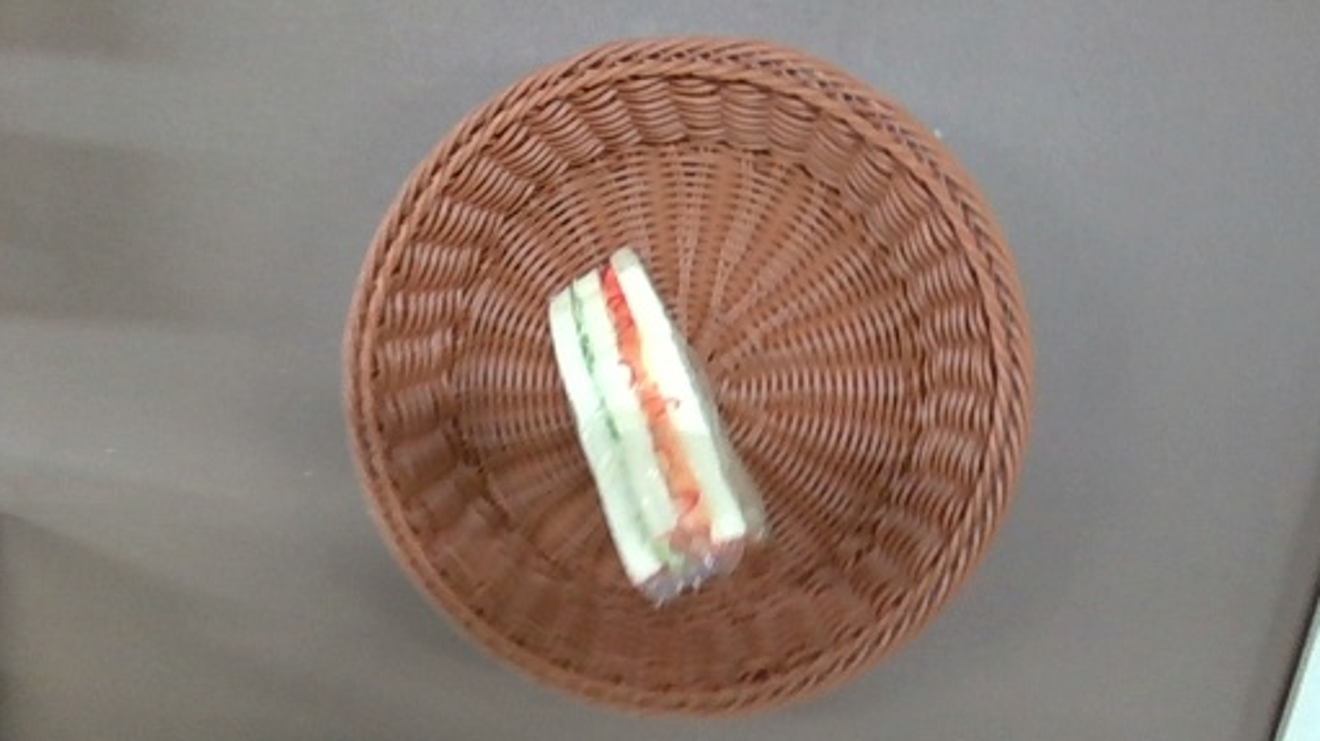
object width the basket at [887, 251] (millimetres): 293
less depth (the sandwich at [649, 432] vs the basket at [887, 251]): sandwich
